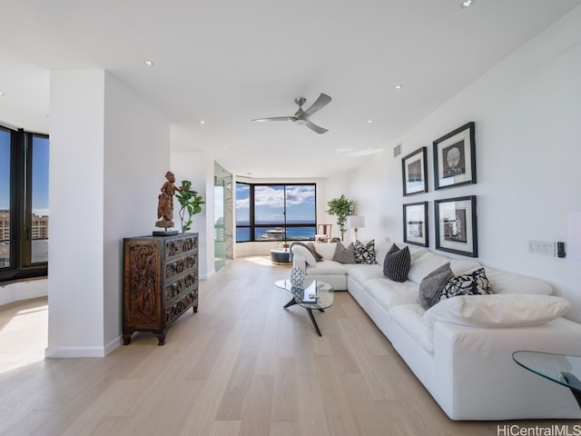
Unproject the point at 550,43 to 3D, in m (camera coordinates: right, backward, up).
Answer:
(2.10, -2.08, 1.41)

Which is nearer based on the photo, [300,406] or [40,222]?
[300,406]

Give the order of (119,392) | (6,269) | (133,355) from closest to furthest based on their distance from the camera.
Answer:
(119,392) < (133,355) < (6,269)

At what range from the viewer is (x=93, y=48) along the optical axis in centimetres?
231

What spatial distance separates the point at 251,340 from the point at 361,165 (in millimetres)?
5936

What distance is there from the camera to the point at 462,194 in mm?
3170

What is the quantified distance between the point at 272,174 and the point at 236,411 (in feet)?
25.1

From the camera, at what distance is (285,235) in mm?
10078

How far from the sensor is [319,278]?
486 cm

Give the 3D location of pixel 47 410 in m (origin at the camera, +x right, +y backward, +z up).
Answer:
(-1.77, -1.88, -1.40)

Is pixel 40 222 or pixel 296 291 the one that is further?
pixel 40 222

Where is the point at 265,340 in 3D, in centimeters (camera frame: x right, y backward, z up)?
(-28, -291, -138)

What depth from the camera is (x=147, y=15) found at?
193 centimetres

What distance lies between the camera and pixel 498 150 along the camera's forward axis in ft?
8.62

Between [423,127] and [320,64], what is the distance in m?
2.33

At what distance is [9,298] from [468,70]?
726 cm

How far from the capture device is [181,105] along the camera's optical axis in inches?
136

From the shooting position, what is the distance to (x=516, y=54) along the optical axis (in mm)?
2365

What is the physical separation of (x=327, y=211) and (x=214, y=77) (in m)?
7.08

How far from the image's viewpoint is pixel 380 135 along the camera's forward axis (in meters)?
4.83

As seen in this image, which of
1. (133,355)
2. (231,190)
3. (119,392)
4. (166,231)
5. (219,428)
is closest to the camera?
(219,428)

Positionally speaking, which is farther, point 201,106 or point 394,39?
point 201,106

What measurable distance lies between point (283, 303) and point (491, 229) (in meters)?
2.92
